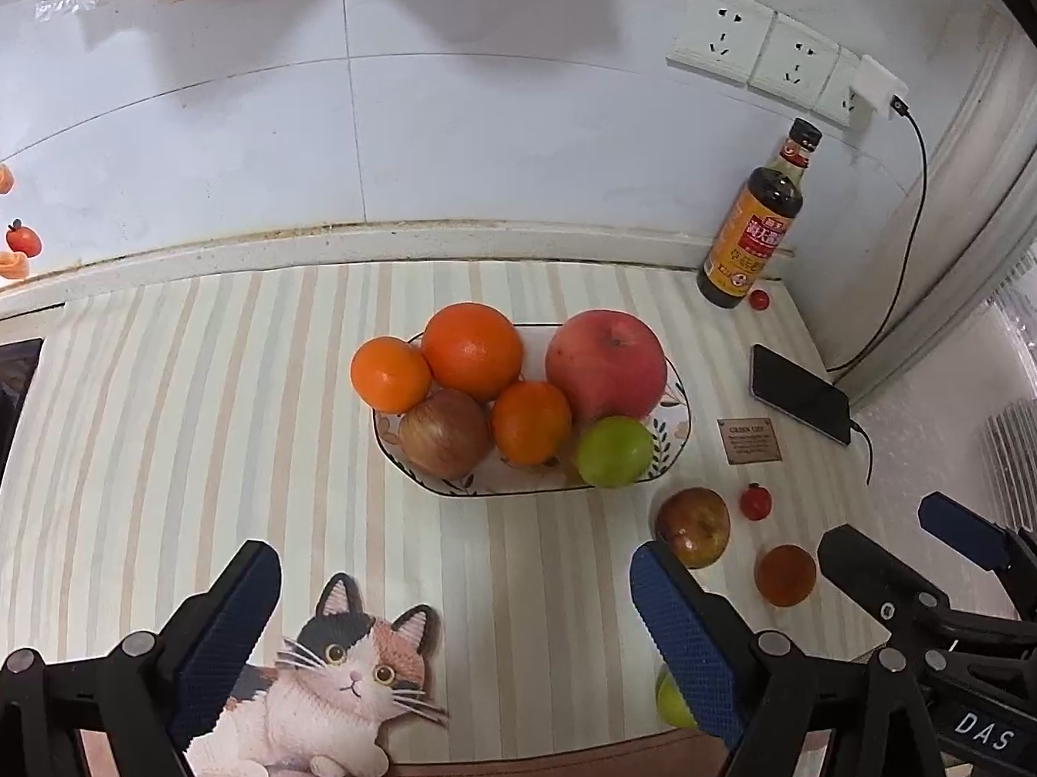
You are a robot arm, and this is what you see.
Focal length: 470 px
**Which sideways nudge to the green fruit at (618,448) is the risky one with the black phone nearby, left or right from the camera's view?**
right

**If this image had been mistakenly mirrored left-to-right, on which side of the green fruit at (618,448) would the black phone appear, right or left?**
left

